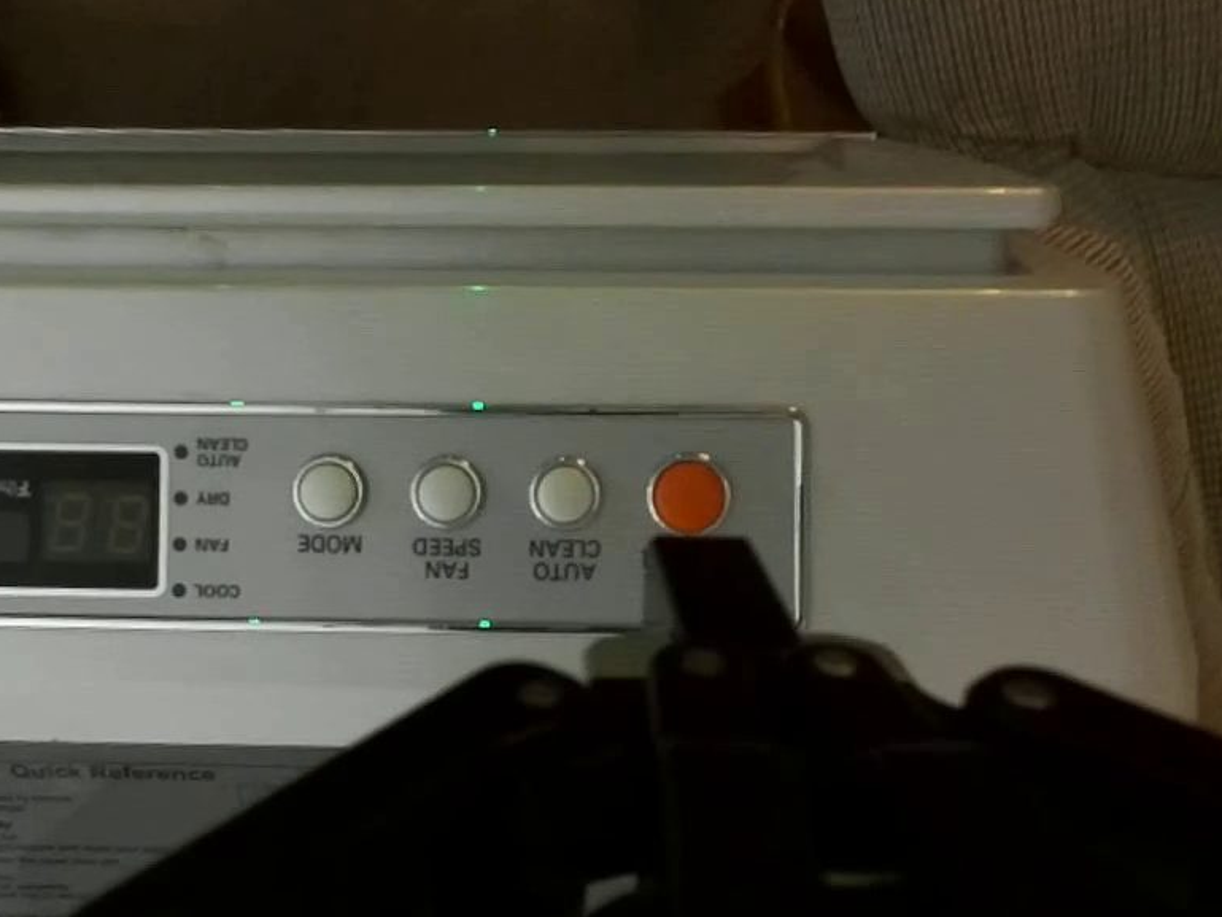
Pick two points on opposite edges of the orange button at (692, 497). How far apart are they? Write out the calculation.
Real size ≈ 1.7 cm
Edges: (650, 497), (728, 497)
Apparent size = 728 - 650 = 78 px
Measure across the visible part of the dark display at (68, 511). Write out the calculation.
Real size ≈ 3.0 cm
Edges: (67, 589), (69, 452)
Apparent size = √((69 - 67)² + (589 - 452)²) = 137 px
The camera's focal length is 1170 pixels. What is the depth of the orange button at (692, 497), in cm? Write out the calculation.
Depth = focal length × real size / apparent size = 1170 × 1.7 / 78 = 25.5 cm
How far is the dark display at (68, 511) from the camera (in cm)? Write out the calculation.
Depth = focal length × real size / apparent size = 1170 × 3.0 / 137 = 25.6 cm
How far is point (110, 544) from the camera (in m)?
0.25
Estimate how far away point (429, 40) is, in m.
1.02
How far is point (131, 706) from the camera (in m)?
0.25
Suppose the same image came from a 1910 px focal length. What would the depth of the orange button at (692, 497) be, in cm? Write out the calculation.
Depth = focal length × real size / apparent size = 1910 × 1.7 / 78 = 41.6 cm
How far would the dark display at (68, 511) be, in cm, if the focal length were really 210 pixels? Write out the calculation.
Depth = focal length × real size / apparent size = 210 × 3.0 / 137 = 4.6 cm
